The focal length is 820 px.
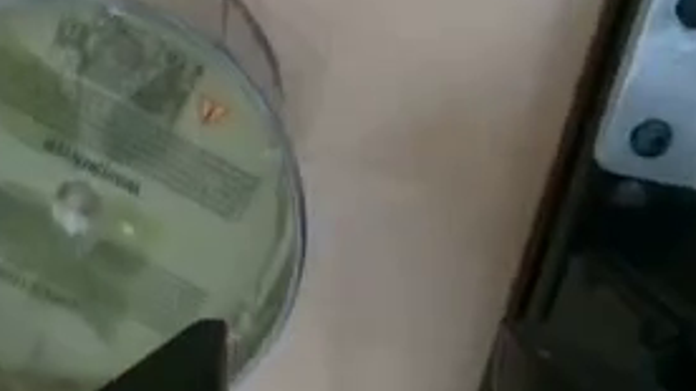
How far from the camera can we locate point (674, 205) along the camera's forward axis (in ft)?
0.69

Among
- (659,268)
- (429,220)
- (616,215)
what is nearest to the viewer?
(659,268)

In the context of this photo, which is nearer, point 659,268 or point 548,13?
point 659,268

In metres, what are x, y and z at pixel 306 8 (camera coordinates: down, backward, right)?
(-0.049, -0.215, -0.012)

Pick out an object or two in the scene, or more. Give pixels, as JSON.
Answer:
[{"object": "glass jar", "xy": [61, 192]}]

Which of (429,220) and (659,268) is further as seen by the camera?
(429,220)

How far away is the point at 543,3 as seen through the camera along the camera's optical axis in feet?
0.73

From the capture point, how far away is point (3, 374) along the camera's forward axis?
0.469 ft

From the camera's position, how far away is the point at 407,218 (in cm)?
23.7

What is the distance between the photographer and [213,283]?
5.74 inches

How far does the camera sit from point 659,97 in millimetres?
216

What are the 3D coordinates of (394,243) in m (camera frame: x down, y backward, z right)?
(0.014, -0.239, 0.013)

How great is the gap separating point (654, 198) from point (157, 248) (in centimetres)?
13.0

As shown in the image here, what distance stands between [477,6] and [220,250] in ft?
0.37

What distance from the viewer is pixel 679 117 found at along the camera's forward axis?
0.22 meters

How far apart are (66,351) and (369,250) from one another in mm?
110

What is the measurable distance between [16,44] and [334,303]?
136mm

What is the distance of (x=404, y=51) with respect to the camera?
0.22 metres
